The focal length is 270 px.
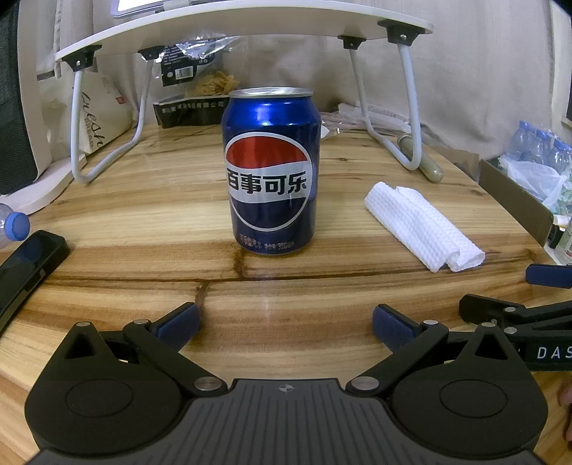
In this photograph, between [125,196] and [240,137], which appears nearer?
[240,137]

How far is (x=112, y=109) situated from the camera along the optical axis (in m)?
0.494

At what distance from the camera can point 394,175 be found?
32.4cm

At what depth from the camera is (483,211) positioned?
264mm

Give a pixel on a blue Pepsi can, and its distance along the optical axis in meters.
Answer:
(271, 171), 0.152 meters

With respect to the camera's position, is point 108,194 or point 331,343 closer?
point 331,343

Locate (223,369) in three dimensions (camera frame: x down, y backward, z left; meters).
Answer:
(0.067, -0.127, 0.033)

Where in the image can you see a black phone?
(25, 264)

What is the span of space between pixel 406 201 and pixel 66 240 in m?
0.336

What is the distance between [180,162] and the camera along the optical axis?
1.173ft

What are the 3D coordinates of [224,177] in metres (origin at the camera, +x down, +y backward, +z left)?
(-0.076, -0.308, 0.073)

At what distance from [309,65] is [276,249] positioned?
1.803 ft

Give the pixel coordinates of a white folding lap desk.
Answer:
(243, 32)

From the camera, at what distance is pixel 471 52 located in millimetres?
432

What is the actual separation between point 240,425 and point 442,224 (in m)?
0.214

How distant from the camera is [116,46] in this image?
0.239m

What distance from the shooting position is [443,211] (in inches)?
10.14

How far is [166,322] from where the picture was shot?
0.103 metres

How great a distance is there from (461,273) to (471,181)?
238 millimetres

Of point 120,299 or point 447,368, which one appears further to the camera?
point 120,299

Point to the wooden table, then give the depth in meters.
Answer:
(142, 214), 0.246 meters
